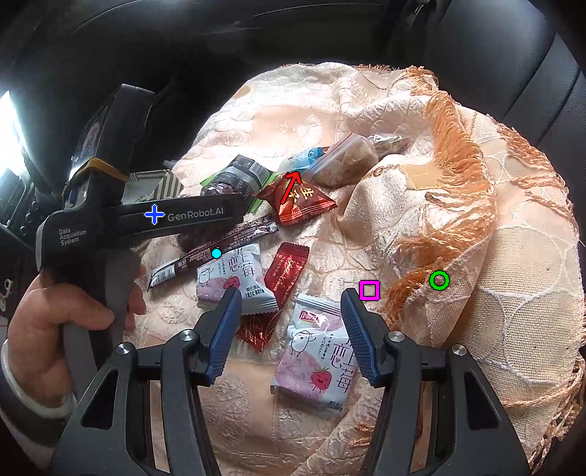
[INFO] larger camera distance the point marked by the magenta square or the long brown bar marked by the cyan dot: the long brown bar marked by the cyan dot
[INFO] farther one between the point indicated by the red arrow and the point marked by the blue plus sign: the point indicated by the red arrow
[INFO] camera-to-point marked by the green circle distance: 7.3 centimetres
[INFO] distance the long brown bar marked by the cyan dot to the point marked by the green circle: 17.3 centimetres
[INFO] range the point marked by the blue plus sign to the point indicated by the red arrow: 15.8 centimetres
